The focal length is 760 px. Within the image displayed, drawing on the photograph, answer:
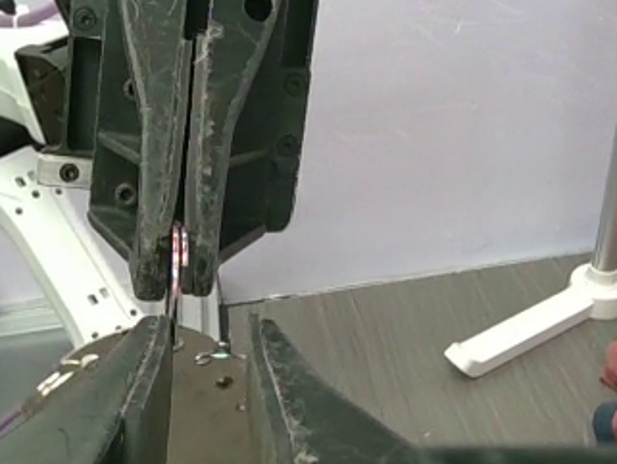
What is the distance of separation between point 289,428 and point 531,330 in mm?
691

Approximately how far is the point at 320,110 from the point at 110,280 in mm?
342

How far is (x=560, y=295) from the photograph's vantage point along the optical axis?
2.551ft

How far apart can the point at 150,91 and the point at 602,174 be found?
804 millimetres

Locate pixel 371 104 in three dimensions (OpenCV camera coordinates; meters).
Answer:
(0.064, -0.133, 0.809)

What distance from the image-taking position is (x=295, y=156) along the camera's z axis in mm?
227

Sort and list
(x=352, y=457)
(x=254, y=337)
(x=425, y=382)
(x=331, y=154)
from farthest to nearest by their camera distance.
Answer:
1. (x=331, y=154)
2. (x=425, y=382)
3. (x=254, y=337)
4. (x=352, y=457)

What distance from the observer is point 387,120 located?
0.82m

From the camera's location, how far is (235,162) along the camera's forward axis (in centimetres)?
21.1

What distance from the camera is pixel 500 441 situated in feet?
2.17

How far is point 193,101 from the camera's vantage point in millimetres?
174

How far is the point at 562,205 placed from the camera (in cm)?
90.5

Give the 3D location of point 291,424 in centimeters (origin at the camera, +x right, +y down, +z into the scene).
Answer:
(-0.2, 2.3, 9.0)

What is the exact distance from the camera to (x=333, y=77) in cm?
78.6

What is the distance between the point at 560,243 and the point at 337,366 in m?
0.34

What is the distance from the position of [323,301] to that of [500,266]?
0.20m

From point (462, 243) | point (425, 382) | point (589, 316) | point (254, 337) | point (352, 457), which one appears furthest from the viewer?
point (462, 243)

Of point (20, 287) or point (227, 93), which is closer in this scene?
point (227, 93)

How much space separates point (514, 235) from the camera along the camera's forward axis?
92.0 centimetres

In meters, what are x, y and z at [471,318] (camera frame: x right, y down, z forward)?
(0.164, 0.088, 0.794)

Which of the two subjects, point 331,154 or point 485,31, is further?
point 331,154

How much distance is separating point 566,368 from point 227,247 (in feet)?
1.93

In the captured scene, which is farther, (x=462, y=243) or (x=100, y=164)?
(x=462, y=243)
